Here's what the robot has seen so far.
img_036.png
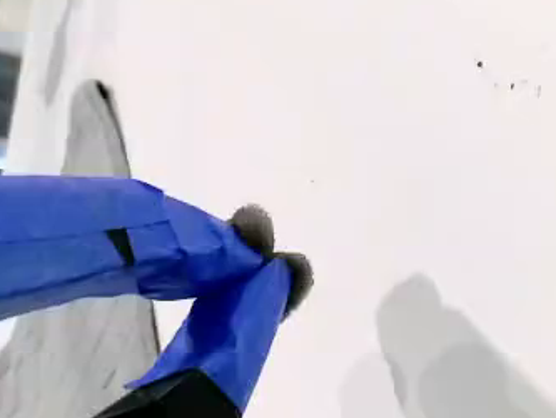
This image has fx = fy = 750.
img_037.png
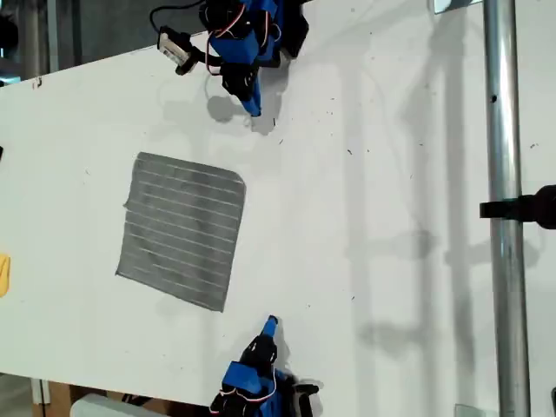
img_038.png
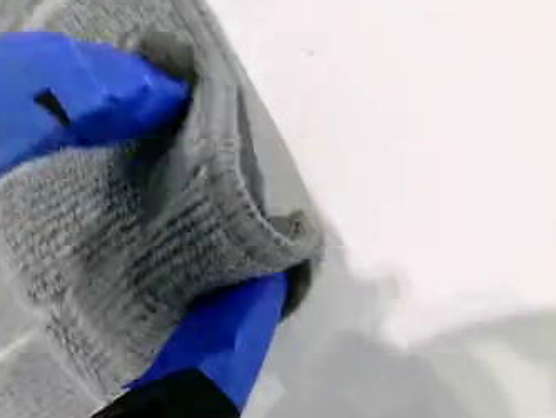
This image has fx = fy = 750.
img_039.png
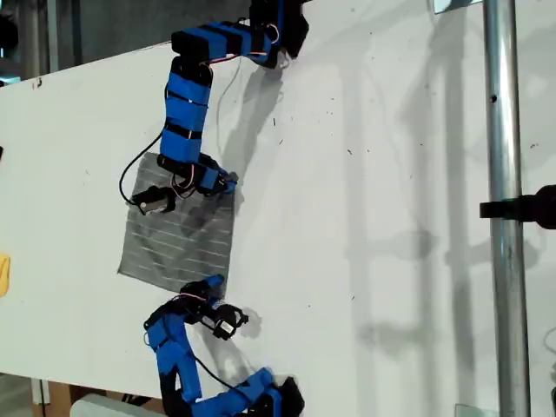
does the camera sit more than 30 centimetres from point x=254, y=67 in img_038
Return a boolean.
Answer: False
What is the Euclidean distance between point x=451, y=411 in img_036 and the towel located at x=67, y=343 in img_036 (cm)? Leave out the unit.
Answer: 30
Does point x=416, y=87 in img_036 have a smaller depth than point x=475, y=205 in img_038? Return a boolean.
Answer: False
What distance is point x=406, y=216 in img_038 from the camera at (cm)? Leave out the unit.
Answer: 14
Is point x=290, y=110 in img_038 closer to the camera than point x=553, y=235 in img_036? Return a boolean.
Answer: False
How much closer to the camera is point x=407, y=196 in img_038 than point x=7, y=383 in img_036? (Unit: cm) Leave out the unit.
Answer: 39
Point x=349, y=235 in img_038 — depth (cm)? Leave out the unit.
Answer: 15
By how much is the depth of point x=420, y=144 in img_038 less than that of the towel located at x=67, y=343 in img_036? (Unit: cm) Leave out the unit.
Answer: 26
